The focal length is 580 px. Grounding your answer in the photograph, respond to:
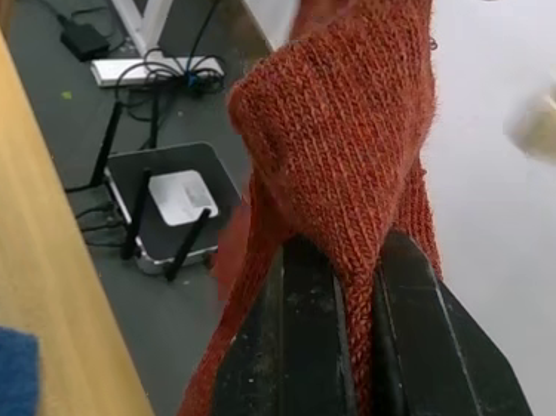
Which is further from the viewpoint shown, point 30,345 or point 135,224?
point 135,224

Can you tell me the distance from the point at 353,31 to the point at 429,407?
5.0 cm

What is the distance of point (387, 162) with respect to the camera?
0.253 ft

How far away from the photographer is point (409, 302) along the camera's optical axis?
6.8cm

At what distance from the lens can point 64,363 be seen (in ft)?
0.761

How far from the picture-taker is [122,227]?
102.2cm

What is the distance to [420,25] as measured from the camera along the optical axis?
0.084 m

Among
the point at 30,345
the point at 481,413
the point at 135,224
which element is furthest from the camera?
the point at 135,224

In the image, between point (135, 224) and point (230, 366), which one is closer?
point (230, 366)

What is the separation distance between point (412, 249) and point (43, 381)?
0.193m

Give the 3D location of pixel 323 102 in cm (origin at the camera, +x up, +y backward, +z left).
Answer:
(1.4, -7.6, -0.6)

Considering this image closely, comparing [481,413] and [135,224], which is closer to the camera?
[481,413]

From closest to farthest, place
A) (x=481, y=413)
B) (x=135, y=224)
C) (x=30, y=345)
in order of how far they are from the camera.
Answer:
(x=481, y=413)
(x=30, y=345)
(x=135, y=224)

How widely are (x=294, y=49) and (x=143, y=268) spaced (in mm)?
952

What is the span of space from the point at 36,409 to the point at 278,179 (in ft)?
0.585

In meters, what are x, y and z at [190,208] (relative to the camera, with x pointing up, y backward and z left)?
(0.001, -1.069, 0.161)

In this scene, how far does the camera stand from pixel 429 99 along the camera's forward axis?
0.284 feet

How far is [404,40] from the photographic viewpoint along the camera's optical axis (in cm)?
8.1

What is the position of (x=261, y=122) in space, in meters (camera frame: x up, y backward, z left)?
(0.012, -0.078, 0.002)

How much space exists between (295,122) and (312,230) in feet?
0.048

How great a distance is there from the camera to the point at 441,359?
64 mm

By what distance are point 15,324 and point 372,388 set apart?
0.202 m

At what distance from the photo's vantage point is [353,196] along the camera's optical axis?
0.074 m
